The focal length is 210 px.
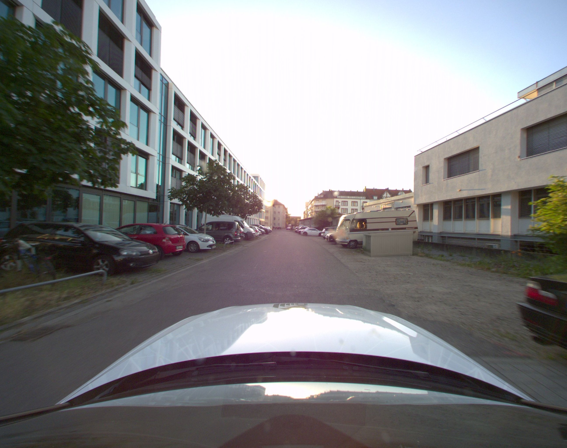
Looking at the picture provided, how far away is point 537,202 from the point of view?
20.2 ft

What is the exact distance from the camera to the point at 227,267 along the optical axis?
792cm

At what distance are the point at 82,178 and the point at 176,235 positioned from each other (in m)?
5.31

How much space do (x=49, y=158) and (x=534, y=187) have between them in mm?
19503

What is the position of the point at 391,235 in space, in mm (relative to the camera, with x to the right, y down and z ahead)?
(7256, 843, 14731)

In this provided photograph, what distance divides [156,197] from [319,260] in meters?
15.0

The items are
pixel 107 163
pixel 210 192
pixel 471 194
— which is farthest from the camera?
pixel 471 194

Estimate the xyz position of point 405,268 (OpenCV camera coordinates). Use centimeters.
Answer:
(453, 171, 811)

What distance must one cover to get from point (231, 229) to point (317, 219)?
25.1 metres

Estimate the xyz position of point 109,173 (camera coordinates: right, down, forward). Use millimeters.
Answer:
(-4645, -1272, 5547)

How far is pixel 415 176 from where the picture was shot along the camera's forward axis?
68.2 ft

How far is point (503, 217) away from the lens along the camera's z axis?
13.3 metres

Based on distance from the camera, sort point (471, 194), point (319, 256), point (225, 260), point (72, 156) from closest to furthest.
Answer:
point (72, 156) < point (225, 260) < point (319, 256) < point (471, 194)

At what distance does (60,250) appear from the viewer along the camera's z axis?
4.86 m

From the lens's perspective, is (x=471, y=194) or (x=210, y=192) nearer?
(x=210, y=192)

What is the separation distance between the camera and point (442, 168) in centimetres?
1761

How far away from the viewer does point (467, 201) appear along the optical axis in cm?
1869

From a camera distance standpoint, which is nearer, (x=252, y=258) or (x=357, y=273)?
(x=357, y=273)

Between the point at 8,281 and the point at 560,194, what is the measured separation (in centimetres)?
1311

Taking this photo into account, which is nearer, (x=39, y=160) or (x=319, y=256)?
(x=39, y=160)

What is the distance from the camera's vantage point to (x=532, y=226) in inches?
267

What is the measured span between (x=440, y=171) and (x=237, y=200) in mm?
16836

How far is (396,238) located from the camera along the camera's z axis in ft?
40.1
